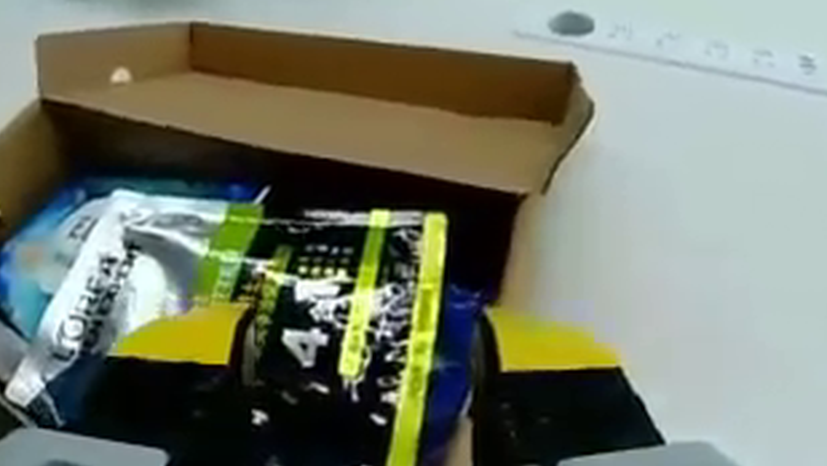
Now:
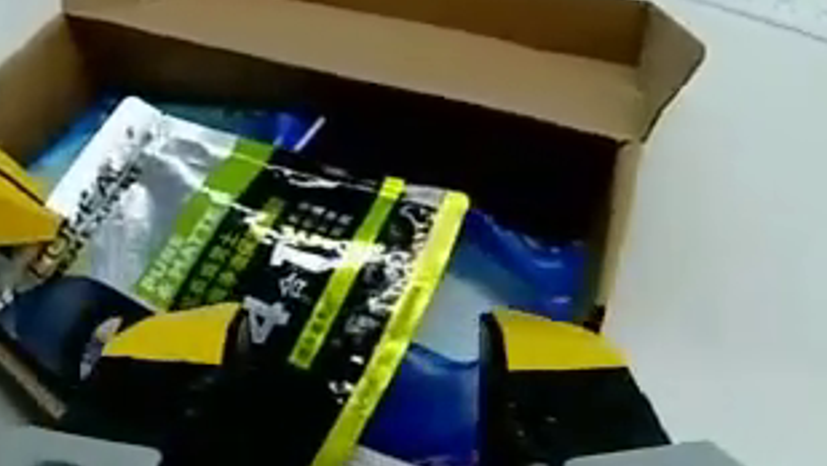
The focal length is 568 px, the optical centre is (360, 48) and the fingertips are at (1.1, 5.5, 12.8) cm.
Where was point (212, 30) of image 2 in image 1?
[175, 112]
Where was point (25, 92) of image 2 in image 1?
[9, 171]
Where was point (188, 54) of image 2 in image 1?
[154, 136]
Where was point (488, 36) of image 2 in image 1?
[423, 106]
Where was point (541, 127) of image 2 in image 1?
[453, 187]
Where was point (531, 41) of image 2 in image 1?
[461, 108]
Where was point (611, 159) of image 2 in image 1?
[515, 211]
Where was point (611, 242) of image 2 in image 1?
[511, 288]
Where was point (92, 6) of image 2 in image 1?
[66, 91]
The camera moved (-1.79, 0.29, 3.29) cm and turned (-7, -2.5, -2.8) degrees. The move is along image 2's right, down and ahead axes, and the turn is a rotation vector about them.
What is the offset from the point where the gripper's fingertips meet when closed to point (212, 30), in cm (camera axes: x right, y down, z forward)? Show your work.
Match in image 1: (175, 112)
Lens distortion: too large to triangulate
Estimated depth ≈ 26.9 cm
Right of the camera ≈ -7.2 cm
Down from the camera ≈ -0.9 cm
From the fingertips = (right, down, depth) - fingertips = (-7.2, -0.9, 26.9) - (1.1, 5.5, 12.8) = (-8.3, -6.4, 14.1) cm
Between the fingers? no
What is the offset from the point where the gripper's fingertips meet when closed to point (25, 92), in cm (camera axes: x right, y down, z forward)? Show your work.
Match in image 1: (9, 171)
Lens distortion: too large to triangulate
Estimated depth ≈ 26.5 cm
Right of the camera ≈ -17.9 cm
Down from the camera ≈ 2.3 cm
From the fingertips = (right, down, depth) - fingertips = (-17.9, 2.3, 26.5) - (1.1, 5.5, 12.8) = (-19.0, -3.2, 13.7) cm
Between the fingers? no
